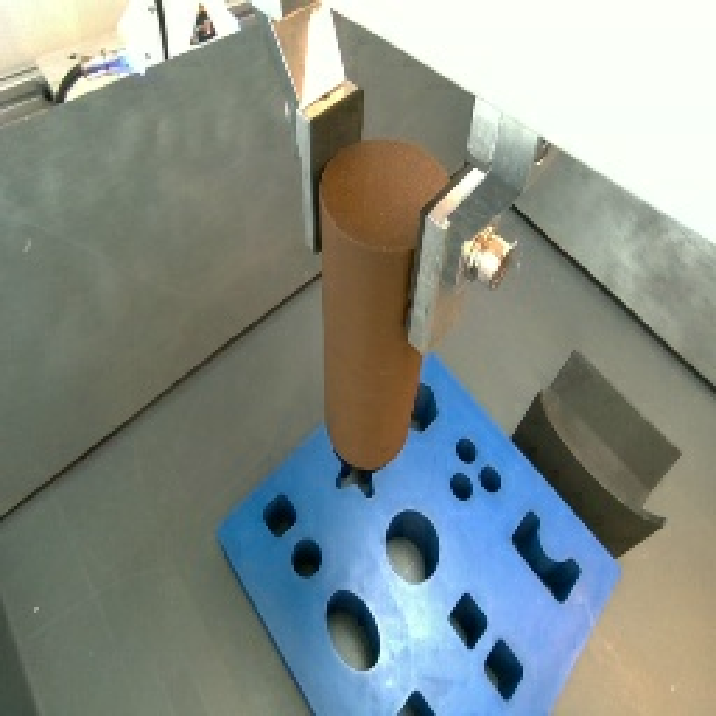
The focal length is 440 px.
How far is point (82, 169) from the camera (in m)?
0.308
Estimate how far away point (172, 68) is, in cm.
32.1
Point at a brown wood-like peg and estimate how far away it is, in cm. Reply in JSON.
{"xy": [373, 194], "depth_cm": 13.1}
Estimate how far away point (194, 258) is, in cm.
41.3
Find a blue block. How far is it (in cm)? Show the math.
Location: (507, 591)
Edges: (300, 687), (539, 479)
Span in the image = √((539 − 300)² + (687 − 479)²) = 317 px
Physical span ≈ 23.0 cm
Depth = focal length × physical span ÷ span in the image = 440 × 23.0 ÷ 317 = 31.9 cm
